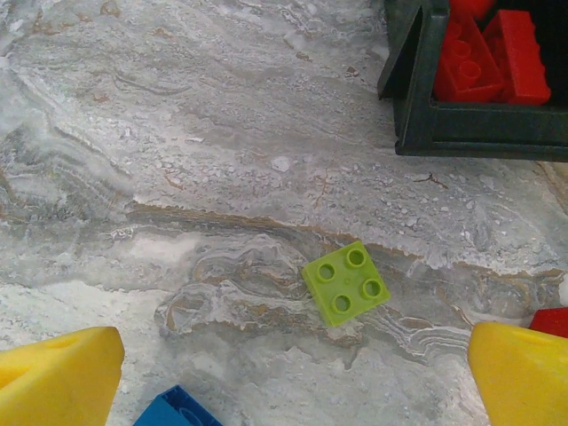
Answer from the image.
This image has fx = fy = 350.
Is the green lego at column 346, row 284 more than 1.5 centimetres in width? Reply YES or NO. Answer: YES
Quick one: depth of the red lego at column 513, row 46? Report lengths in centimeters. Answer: 20.2 centimetres
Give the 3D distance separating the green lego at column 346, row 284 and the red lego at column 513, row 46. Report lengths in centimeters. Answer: 17.2 centimetres
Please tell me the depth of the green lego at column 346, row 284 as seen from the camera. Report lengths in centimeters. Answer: 16.7 centimetres
